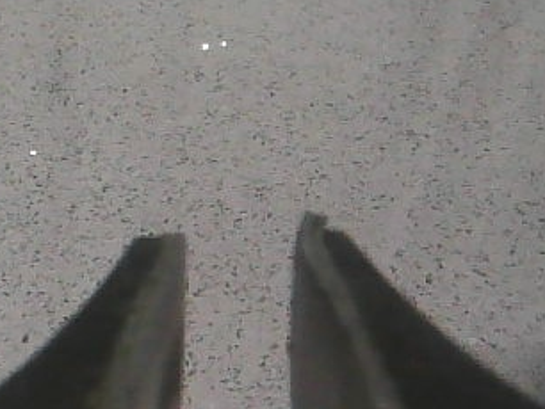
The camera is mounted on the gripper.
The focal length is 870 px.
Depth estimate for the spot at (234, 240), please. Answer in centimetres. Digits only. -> 39.3
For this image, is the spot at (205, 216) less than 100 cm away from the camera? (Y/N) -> Y
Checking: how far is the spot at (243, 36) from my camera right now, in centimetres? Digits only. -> 51.3
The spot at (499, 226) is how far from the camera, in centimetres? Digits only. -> 41.4
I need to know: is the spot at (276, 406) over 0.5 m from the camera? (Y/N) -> N
